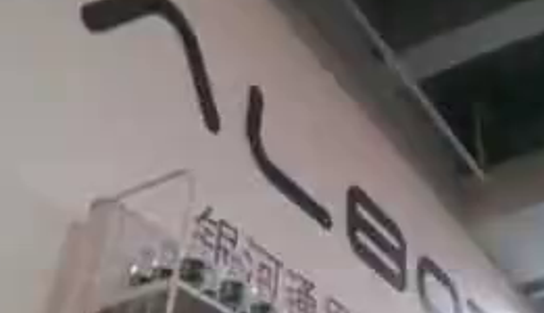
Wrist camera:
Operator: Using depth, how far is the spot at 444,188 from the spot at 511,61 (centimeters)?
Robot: 60.9 centimeters
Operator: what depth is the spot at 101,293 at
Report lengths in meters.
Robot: 1.154 meters
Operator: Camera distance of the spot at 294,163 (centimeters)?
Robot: 191.1 centimeters
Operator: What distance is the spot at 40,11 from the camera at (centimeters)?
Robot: 133.1 centimeters
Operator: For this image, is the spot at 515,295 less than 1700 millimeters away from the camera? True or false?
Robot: false
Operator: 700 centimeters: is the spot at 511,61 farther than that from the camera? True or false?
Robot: false
